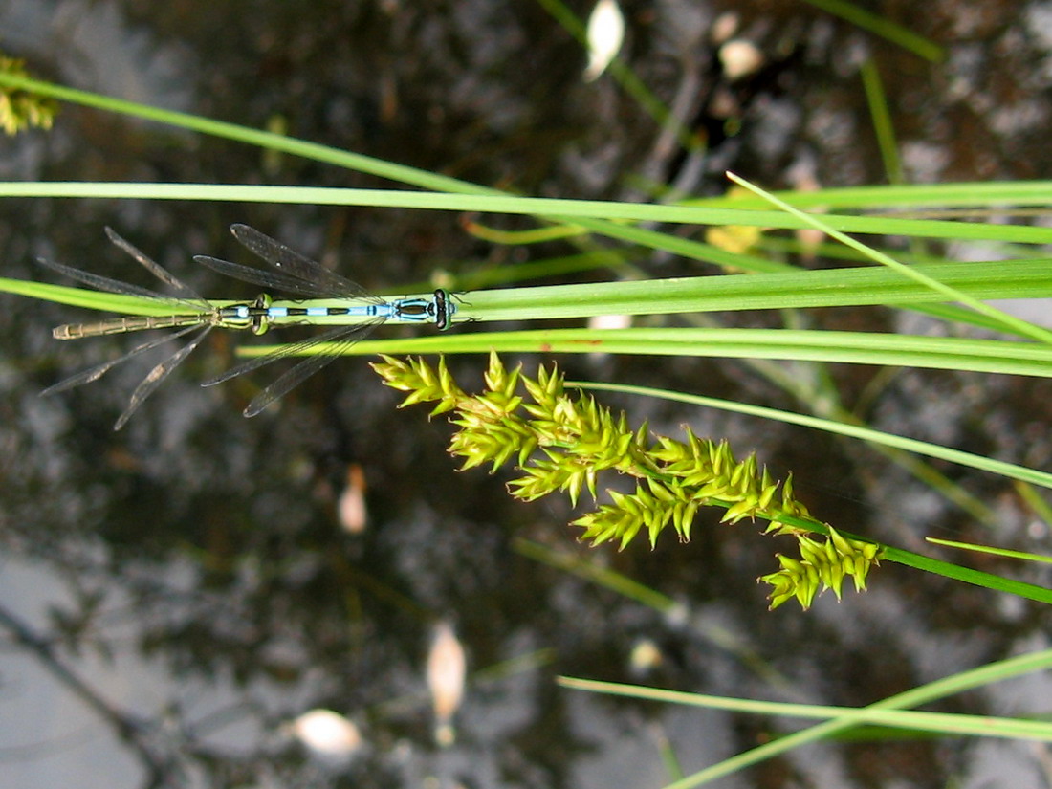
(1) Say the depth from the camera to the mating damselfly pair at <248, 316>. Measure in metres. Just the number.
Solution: 0.14
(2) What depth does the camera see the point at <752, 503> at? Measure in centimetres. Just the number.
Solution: 10
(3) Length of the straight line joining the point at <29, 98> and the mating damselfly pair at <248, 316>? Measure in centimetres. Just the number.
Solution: 5
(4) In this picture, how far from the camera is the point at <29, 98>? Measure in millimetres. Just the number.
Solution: 144
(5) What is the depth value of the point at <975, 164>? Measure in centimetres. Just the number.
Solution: 21
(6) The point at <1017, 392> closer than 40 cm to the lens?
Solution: yes
